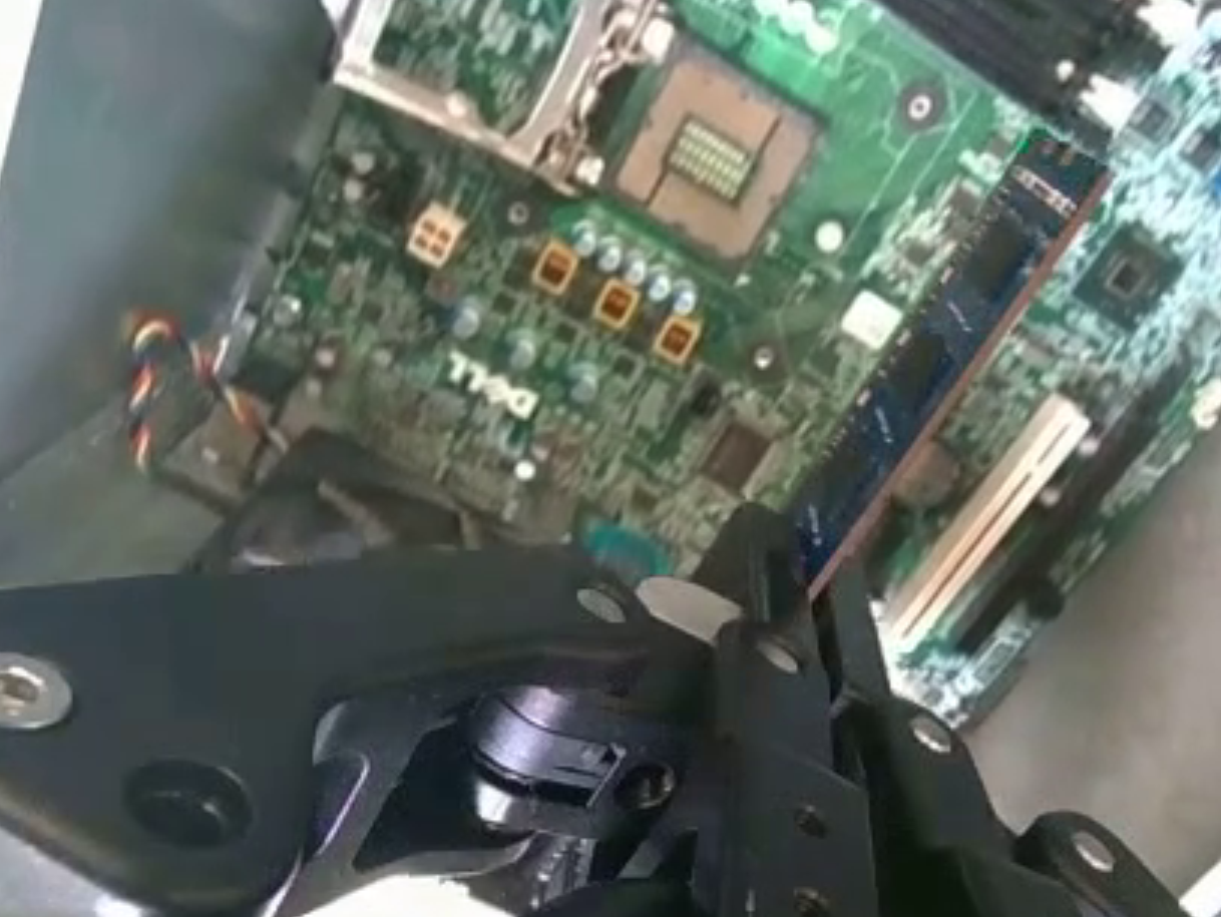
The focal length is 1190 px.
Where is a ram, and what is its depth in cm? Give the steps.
Pixel: (942, 353)
Endpoints: (803, 556), (1076, 153)
Size in pixels = sqrt((1076 - 803)^2 + (556 - 153)^2) = 487 px
Physical size ≈ 5.7 cm
Depth = focal length * physical size / size in pixels = 1190 * 5.7 / 487 = 13.9 cm
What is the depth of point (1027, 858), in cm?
11.3
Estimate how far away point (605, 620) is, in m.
0.116
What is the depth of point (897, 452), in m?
0.144
